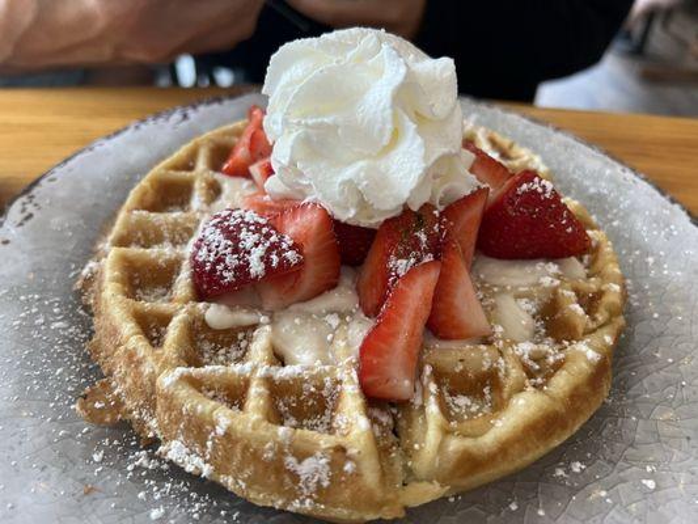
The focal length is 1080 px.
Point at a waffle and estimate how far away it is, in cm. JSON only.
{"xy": [329, 405], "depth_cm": 33.5}
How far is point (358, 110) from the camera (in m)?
0.36
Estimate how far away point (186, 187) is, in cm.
42.9
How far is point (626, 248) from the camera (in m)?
0.44
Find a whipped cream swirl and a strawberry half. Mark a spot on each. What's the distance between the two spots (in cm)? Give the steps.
Whipped cream swirl: pixel (364, 125), depth ≈ 35.7 cm
Strawberry half: pixel (398, 336), depth ≈ 33.0 cm
Gap across the image ≈ 6.9 cm
Depth gap = 35.7 − 33.0 = 2.7 cm
Straight-line distance = √(gap across the image² + depth gap²) = √(6.9² + 2.7²) = 7.4 cm
